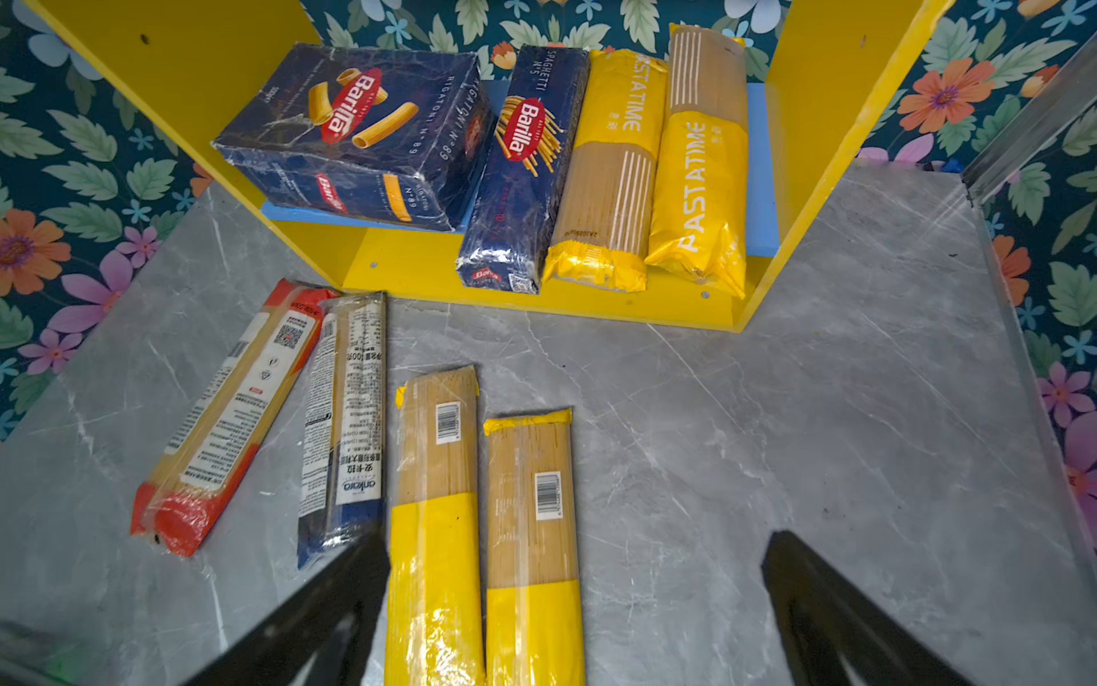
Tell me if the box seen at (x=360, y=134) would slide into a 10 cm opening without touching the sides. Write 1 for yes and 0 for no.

0

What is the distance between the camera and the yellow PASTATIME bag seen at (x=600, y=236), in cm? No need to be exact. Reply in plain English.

Roughly 29 cm from the viewpoint.

